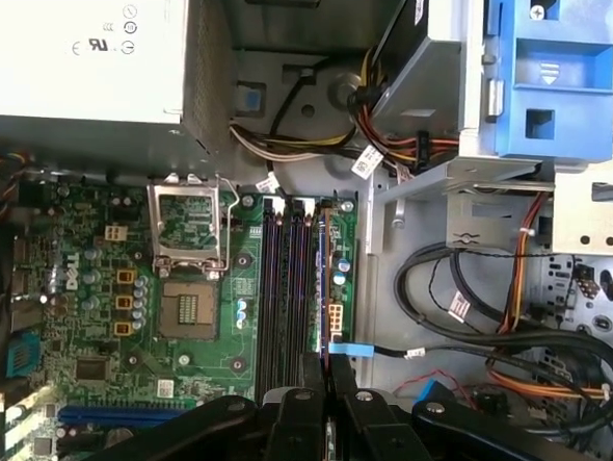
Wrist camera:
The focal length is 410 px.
depth of the surface at (221, 269)
Answer: about 28.9 centimetres
In terms of distance to the camera, which is greater: the surface at (207, 85) or the surface at (73, 103)?
Answer: the surface at (207, 85)
How far is the surface at (356, 415) from me, looking through this camera?
Answer: about 10.2 centimetres
Find the real distance, not the image one, between the surface at (73, 103) and the surface at (374, 199).
Answer: about 20.5 centimetres
